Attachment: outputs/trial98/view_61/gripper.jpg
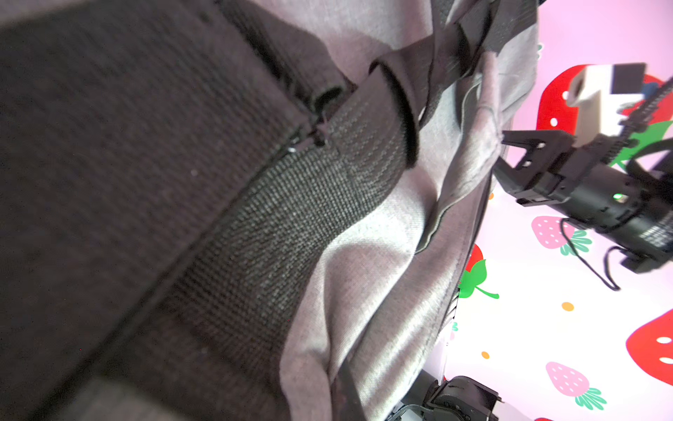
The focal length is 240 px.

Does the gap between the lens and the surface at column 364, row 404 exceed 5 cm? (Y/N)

Y.

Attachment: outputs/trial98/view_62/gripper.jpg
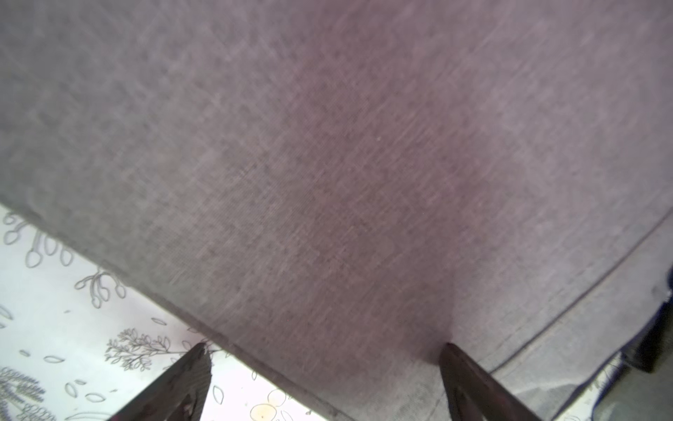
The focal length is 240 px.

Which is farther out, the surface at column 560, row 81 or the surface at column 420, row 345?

The surface at column 420, row 345.

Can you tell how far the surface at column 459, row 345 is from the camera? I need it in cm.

~9.5 cm.

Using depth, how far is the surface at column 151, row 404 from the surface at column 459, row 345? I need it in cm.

~10.5 cm.

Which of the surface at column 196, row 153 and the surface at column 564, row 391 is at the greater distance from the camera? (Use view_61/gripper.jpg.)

The surface at column 564, row 391.

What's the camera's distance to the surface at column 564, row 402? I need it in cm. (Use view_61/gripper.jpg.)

~51.4 cm.

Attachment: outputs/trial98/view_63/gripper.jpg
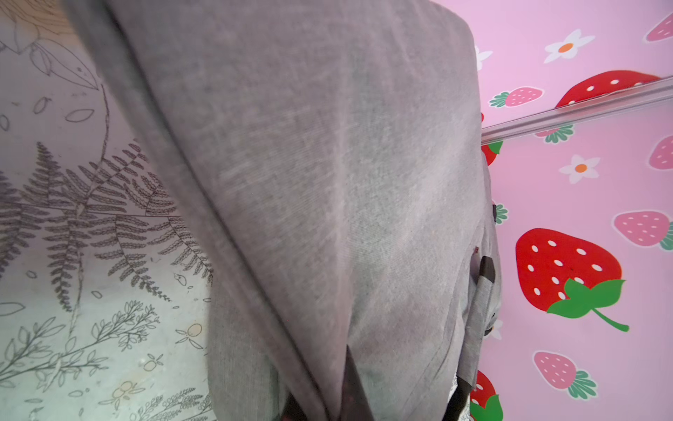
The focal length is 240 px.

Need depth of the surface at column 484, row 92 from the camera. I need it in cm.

~54.4 cm.

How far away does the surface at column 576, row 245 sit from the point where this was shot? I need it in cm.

~52.2 cm.

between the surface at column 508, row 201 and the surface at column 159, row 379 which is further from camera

The surface at column 508, row 201.

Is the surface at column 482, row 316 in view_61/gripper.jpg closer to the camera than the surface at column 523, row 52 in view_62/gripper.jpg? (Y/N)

N.

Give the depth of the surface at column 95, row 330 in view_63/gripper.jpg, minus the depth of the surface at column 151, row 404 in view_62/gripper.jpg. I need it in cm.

6.3 cm.

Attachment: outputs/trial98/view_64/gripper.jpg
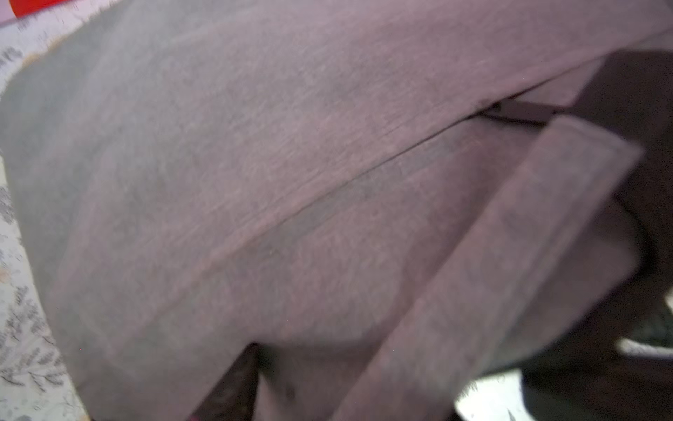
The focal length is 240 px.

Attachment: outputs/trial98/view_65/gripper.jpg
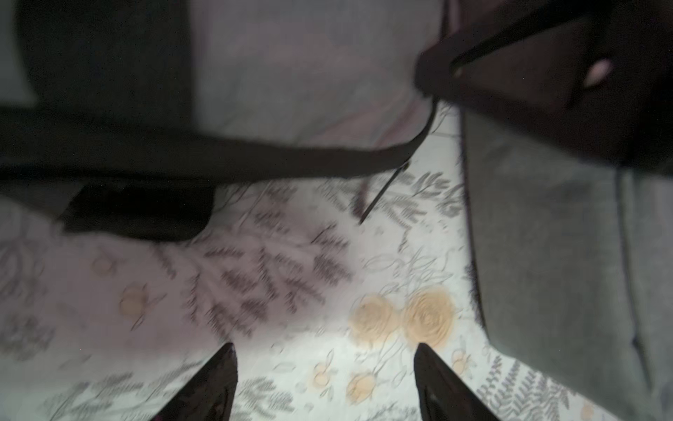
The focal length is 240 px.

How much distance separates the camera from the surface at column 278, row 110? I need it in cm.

~10.4 cm.

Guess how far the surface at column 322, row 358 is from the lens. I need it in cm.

~12.9 cm.

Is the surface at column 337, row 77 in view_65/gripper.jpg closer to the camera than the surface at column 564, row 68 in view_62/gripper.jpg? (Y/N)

N.

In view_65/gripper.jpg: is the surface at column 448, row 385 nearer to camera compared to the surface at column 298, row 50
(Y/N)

Y.

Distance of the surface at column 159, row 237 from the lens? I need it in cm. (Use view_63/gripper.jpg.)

~14.6 cm.

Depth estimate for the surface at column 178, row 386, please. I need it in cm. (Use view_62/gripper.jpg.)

~7.3 cm.

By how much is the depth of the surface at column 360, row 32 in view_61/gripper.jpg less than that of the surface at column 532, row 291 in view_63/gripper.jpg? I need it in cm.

47.5 cm.

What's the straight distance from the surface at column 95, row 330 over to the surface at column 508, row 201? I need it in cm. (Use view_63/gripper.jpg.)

~78.3 cm.

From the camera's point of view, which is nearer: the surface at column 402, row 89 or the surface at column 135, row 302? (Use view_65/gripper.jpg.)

The surface at column 135, row 302.

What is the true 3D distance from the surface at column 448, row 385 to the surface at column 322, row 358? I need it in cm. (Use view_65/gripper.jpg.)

~7.6 cm.

